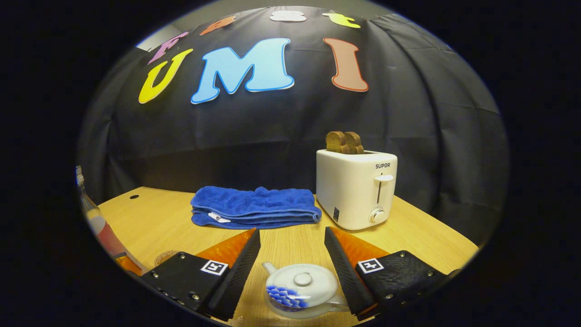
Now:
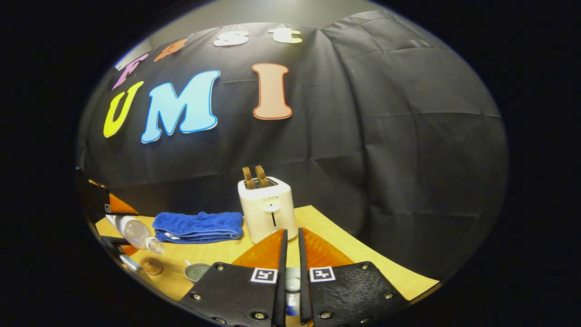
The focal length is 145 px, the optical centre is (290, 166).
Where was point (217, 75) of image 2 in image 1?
[287, 42]
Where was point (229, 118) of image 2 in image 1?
[304, 83]
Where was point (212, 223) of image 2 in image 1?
[277, 201]
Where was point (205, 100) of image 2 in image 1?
[278, 61]
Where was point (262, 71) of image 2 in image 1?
[334, 44]
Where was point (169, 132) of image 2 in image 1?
[231, 91]
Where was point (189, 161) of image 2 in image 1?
[254, 124]
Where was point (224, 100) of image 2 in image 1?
[298, 64]
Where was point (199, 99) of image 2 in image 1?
[270, 61]
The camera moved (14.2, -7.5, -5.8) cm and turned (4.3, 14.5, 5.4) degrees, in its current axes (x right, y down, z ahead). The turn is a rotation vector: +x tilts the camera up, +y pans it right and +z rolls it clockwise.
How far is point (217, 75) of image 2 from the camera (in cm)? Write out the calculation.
Match in image 1: (287, 42)
Lens distortion: too large to triangulate
Estimated depth: about 42.4 cm
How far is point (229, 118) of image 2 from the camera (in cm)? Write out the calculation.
Match in image 1: (304, 83)
Lens distortion: too large to triangulate
Estimated depth: about 46.5 cm
